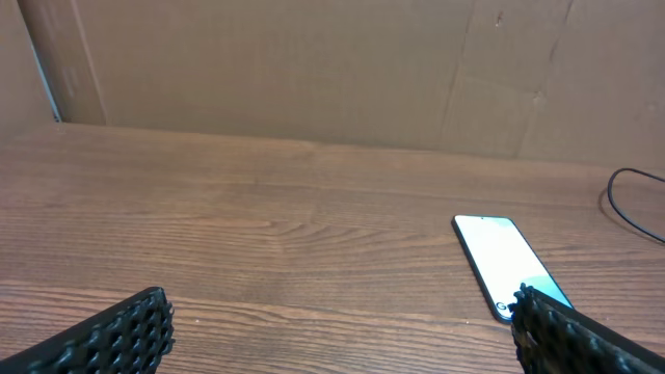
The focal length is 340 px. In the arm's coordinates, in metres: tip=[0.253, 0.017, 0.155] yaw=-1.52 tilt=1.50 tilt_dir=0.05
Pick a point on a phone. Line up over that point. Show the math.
Phone: at (506, 265)
Where the gripper would land: below the image
Gap right in the image: about 0.194 m
Gap up in the image: about 0.200 m
Image right, in the arm's axes = (cos(yaw), sin(yaw)) = (cos(-1.52), sin(-1.52)) = (0.051, -0.999)
Image up, in the arm's axes = (-sin(yaw), cos(yaw)) = (0.999, 0.051)
Move = gap right * image right + gap up * image up = 0.194 * (0.051, -0.999) + 0.200 * (0.999, 0.051) = (0.210, -0.184) m
Target = tip + move = (0.253, 0.017) + (0.210, -0.184) = (0.463, -0.167) m
Distance to move = sqrt(0.210^2 + (-0.184)^2) = 0.279 m
Already lined up (within 0.02 m)? 0.279 >= 0.02, so no
